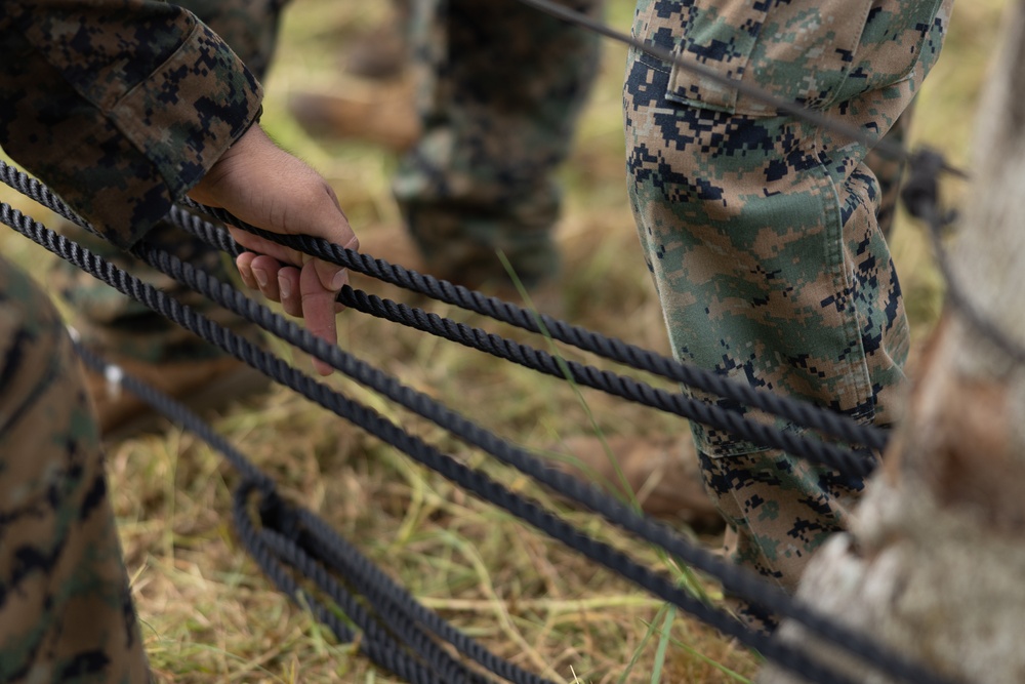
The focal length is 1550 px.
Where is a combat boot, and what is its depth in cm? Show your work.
Position in the image: (172, 384)
Endpoints: (94, 404), (262, 373)
Size in pixels = √((262 - 94)² + (404 - 373)²) = 171 px
Physical size ≈ 23.0 cm
Distance = focal length · physical size / size in pixels = 1550 · 23.0 / 171 = 208.5 cm
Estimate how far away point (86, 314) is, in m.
2.036
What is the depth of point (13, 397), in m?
1.077
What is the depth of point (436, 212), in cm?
243.0
